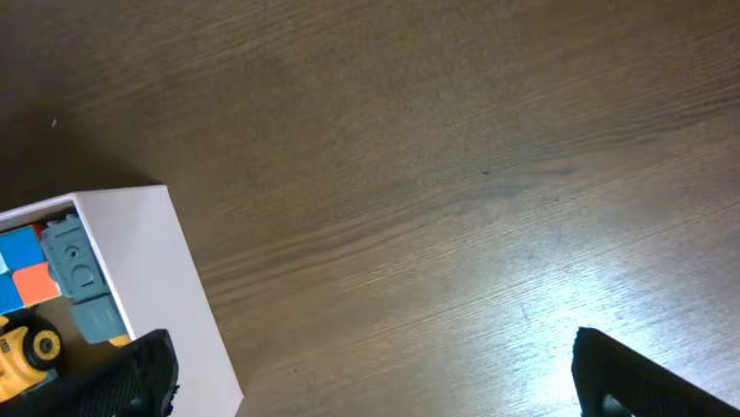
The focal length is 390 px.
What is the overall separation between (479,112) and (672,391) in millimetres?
268

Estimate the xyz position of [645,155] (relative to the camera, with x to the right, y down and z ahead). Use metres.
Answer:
(0.227, -0.044, 0.321)

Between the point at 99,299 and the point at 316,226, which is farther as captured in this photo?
the point at 316,226

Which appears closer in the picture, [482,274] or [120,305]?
[120,305]

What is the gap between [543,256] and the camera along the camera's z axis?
12.76 inches

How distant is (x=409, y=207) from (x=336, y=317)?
0.107 m

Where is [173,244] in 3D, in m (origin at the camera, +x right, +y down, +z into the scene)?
(-0.144, 0.026, 0.282)

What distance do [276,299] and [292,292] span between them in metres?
0.014

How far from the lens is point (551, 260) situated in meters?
0.325

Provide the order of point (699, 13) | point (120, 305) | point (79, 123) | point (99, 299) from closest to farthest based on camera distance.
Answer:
point (120, 305) → point (99, 299) → point (79, 123) → point (699, 13)

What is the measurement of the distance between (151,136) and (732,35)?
46.6 cm

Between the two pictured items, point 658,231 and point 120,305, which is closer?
point 120,305

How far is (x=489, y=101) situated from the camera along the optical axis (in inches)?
12.16

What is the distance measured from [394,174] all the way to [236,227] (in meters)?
0.132

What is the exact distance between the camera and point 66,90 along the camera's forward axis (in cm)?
28.8

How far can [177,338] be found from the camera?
0.812 ft

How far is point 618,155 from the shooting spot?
1.049 feet

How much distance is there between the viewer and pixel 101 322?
0.777ft

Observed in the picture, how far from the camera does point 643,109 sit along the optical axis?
0.317 meters

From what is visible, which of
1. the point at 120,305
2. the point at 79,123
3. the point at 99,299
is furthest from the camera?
the point at 79,123

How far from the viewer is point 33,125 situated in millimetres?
288

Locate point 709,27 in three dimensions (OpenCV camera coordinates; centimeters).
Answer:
(27.2, -14.5, 31.4)

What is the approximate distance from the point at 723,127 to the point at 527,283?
0.674 ft
